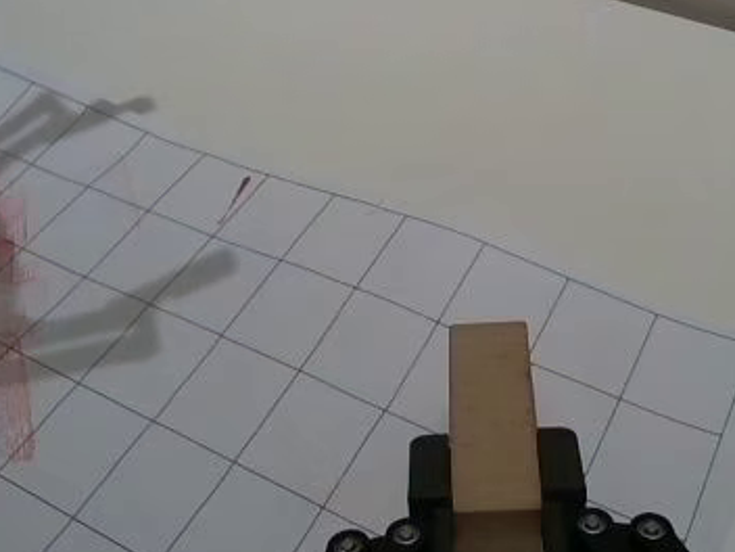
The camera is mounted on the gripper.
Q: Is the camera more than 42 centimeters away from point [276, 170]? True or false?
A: false
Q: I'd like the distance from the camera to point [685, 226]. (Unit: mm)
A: about 227 millimeters
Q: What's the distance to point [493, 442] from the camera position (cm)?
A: about 16.5 centimeters
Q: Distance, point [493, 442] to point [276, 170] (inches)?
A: about 5.3 inches
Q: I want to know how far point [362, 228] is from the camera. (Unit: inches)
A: about 9.8 inches
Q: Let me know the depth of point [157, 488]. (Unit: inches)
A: about 8.7 inches
